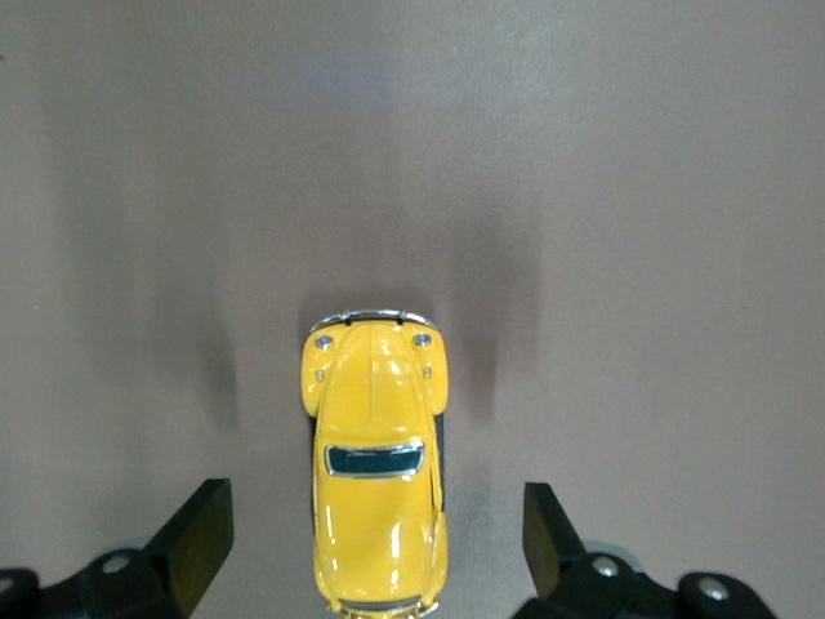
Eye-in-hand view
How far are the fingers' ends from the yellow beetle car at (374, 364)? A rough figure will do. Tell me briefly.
Distance is 47 mm.

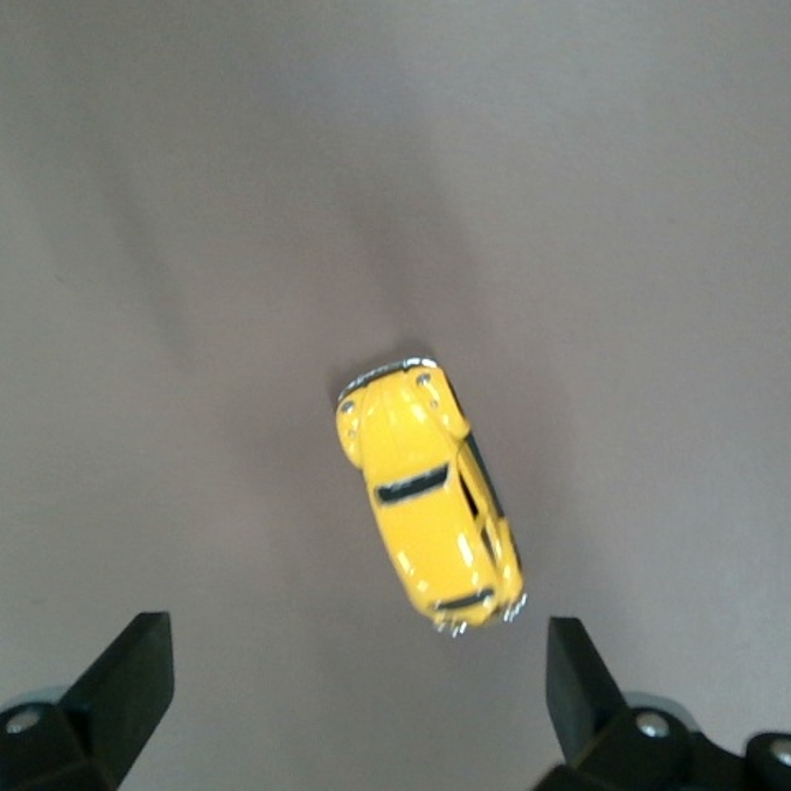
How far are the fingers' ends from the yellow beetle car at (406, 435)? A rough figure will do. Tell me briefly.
Distance is 78 mm.

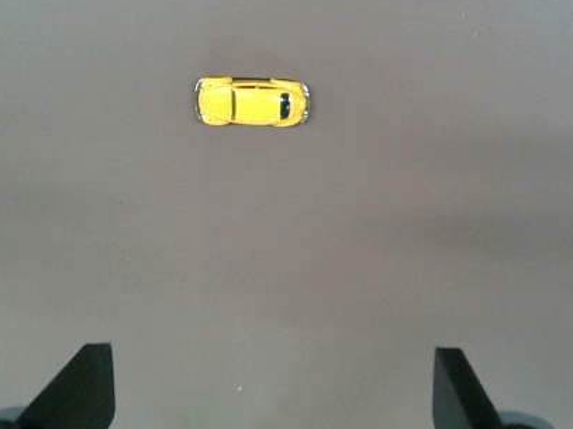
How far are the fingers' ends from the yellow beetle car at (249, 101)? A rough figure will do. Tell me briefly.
Distance is 374 mm.

